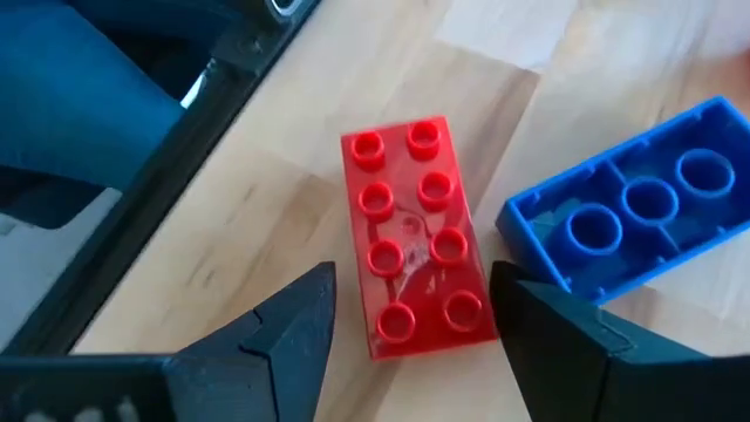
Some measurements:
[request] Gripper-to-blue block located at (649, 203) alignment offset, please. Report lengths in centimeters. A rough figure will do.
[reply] right: 6 and up: 2
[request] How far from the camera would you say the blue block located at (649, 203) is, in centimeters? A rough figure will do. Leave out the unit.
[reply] 10
